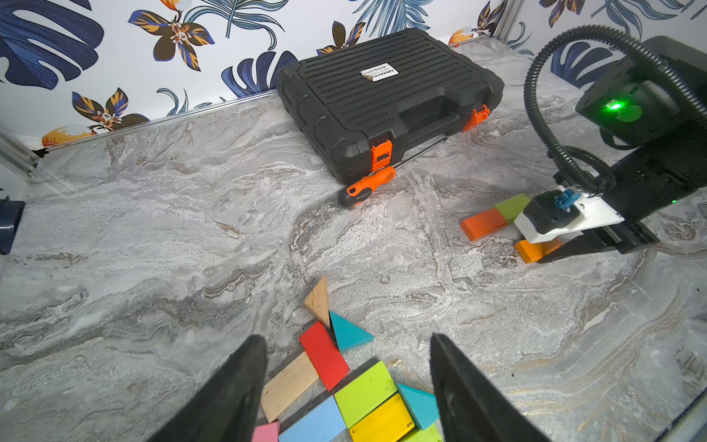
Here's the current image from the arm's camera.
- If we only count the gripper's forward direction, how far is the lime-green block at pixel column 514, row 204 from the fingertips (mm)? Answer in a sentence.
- The approach-axis offset between the TCP and the lime-green block at pixel column 514, row 204 is 278 millimetres.
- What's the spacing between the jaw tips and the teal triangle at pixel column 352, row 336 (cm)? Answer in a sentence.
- The gap between the jaw tips and the teal triangle at pixel column 352, row 336 is about 20.5 centimetres.
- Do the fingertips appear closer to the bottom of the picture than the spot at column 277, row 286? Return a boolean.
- True.
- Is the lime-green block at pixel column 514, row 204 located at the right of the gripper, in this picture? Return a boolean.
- True
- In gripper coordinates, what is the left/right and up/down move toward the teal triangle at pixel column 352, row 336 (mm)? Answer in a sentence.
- Aligning the claw with the teal triangle at pixel column 352, row 336 in the gripper frame takes 4 millimetres right and 161 millimetres down.
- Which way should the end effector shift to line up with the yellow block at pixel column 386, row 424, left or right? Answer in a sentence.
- In the photo, the yellow block at pixel column 386, row 424 is found to the right of the gripper.
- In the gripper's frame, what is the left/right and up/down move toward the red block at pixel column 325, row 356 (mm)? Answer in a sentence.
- The in-plane displacement from the gripper axis to the red block at pixel column 325, row 356 amounts to 25 millimetres left and 171 millimetres down.
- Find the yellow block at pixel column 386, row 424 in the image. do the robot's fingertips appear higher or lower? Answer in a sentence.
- In the image, the robot's fingertips appear higher than the yellow block at pixel column 386, row 424.
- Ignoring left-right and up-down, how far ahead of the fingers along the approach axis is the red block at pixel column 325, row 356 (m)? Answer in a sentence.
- To be level with the red block at pixel column 325, row 356, the gripper must still advance 0.112 metres.
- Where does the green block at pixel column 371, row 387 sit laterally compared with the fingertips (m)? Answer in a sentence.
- To line the gripper up with the green block at pixel column 371, row 387, it needs to move 0.024 metres right.
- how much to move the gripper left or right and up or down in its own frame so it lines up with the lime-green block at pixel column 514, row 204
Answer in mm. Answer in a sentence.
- In the end effector's frame, pointing the fingers straight at the lime-green block at pixel column 514, row 204 calls for a shift of 255 millimetres right and 78 millimetres down.
